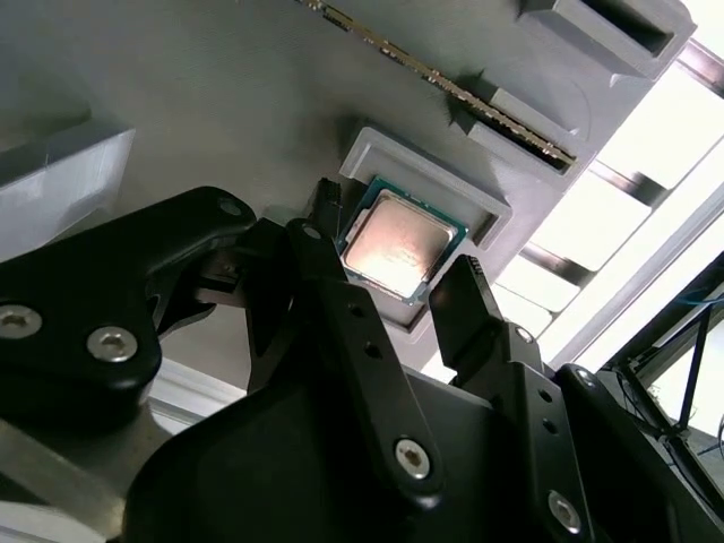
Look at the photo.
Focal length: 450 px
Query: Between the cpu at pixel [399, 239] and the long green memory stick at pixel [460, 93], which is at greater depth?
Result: The cpu
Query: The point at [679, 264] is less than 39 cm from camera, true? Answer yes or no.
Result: Yes
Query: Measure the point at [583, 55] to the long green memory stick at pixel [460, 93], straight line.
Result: Roughly 4.6 cm
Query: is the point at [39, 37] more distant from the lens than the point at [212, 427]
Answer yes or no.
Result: Yes
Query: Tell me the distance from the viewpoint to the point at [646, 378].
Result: Roughly 115.5 cm
